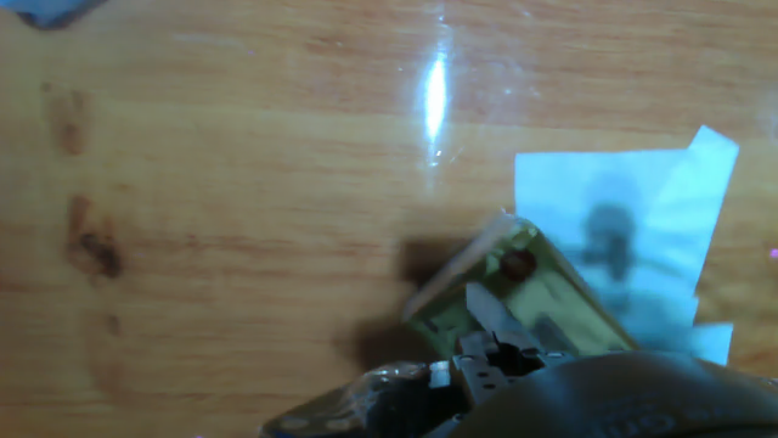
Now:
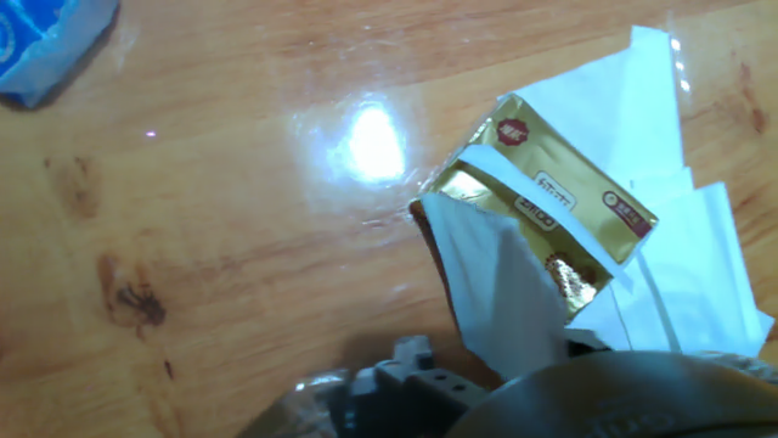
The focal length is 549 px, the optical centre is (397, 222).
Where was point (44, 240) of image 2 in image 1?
[27, 163]
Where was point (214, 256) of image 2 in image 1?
[181, 231]
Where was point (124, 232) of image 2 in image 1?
[102, 181]
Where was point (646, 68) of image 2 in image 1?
[698, 182]
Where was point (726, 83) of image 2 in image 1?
out of view
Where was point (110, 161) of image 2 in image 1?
[105, 105]
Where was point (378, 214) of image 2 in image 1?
[354, 244]
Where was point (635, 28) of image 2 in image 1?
[702, 131]
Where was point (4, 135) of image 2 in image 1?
[12, 48]
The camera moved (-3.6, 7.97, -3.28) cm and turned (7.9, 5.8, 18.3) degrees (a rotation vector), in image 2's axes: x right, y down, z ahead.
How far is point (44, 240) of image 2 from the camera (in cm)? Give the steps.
In image 1: (27, 163)
Lens distortion: small
With the camera's turn undone = (27, 163) rotated by (-7.9, -5.8, -18.3) degrees = (-51, 375)
Parallax in y = 375 - 240 = 135 px
Pixels from centre = 375 - 222 = 153 px
Depth = (focal length · move down - pixels from centre · move ahead) / parallax = (549 · 7.97 - 153 · (-3.28)) / 135 = (4375.53 - (-501.84)) / 135 = 4877.37 / 135 = 36.1 cm
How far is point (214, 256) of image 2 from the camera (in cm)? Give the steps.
In image 1: (181, 231)
Lens distortion: small
With the camera's turn undone = (181, 231) rotated by (-7.9, -5.8, -18.3) degrees = (137, 390)
Parallax in y = 390 - 256 = 134 px
Pixels from centre = 390 - 222 = 168 px
Depth = (focal length · move down - pixels from centre · move ahead) / parallax = (549 · 7.97 - 168 · (-3.28)) / 134 = (4375.53 - (-551.04)) / 134 = 4926.57 / 134 = 36.8 cm
